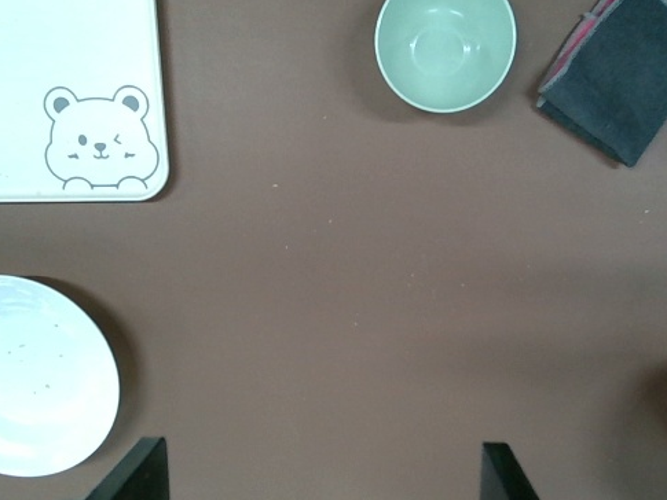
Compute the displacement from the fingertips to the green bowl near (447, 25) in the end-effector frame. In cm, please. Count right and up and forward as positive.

(9.1, 23.7, 35.1)

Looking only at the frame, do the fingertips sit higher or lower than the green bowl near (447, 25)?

lower

